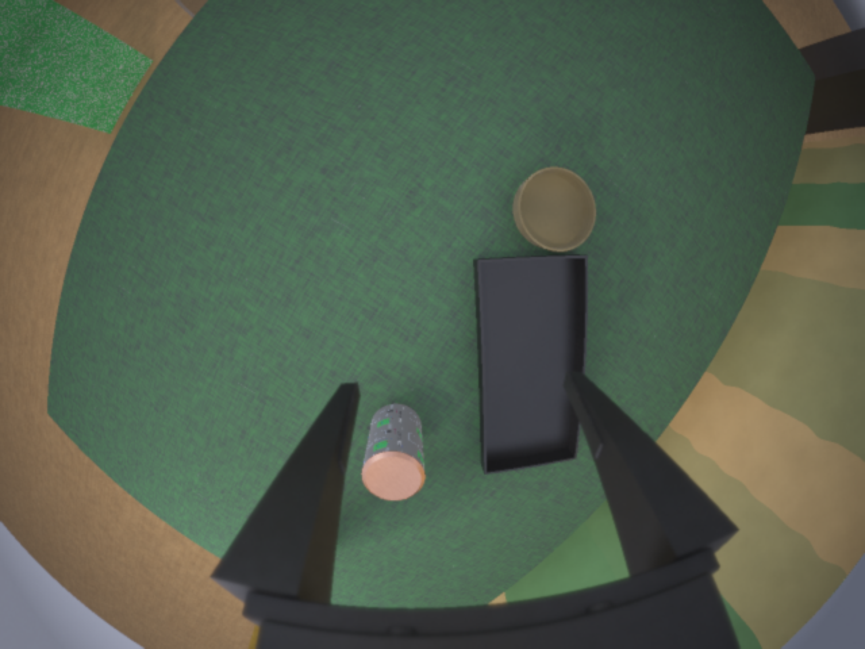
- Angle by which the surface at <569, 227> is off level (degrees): 1
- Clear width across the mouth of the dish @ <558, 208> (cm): 9.6
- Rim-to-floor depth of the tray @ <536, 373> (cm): 2.6
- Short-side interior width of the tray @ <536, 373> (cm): 13.1
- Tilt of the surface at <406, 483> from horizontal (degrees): 0
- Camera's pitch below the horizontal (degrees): 77
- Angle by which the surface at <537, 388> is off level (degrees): 0
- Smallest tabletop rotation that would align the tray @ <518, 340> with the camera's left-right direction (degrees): 86
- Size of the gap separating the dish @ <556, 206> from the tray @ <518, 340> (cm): 0.6
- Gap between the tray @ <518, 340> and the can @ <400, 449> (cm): 7.9
